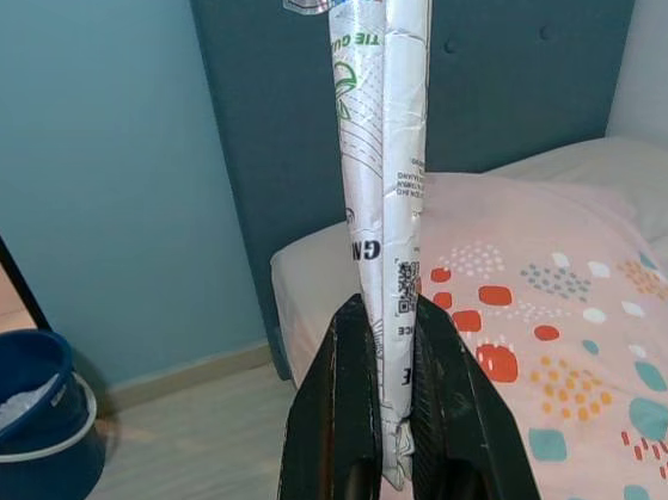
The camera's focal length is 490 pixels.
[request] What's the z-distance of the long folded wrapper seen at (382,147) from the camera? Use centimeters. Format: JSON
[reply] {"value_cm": 8.6}
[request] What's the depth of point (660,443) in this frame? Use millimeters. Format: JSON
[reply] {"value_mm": 327}
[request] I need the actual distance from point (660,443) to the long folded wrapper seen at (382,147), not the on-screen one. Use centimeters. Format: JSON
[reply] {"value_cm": 35.2}
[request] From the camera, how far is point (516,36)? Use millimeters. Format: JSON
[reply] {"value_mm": 887}
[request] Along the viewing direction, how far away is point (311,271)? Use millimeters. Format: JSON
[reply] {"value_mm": 814}
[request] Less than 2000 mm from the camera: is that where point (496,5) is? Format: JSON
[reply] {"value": true}
